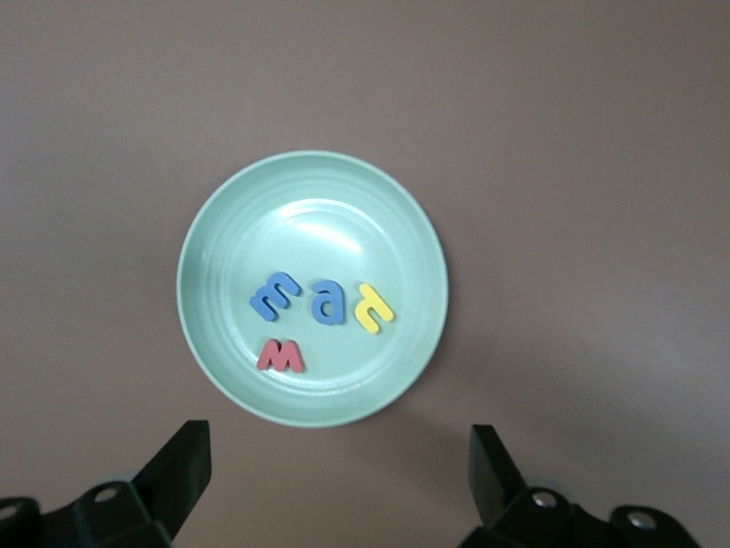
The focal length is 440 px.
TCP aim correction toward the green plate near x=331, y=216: 1.9 cm to the left / 9.4 cm up.
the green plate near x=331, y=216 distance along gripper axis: 18.4 cm.
